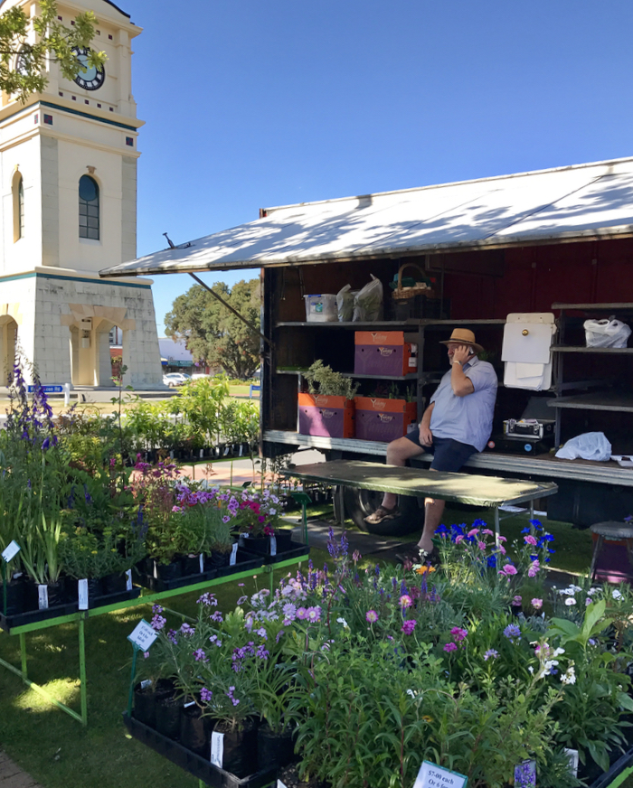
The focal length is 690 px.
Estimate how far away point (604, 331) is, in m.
5.684
